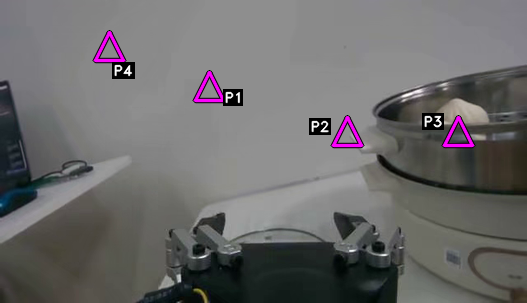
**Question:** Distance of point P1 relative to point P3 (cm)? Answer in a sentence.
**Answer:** The segment joining point P3 and point P1 has a length of 57.4 centimeters.

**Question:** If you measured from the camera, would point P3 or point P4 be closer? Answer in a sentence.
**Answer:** Measured from the camera, the closer of point P3 and point P4 is point P3.

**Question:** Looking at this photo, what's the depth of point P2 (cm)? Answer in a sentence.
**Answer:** The camera is separated from point P2 by 71.1 centimeters.

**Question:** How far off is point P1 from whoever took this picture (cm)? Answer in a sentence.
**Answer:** Looking through the camera, point P1 is about 70.6 centimeters away.

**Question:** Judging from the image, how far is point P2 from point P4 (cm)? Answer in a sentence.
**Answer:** The segment joining point P2 and point P4 has a length of 65.5 centimeters.

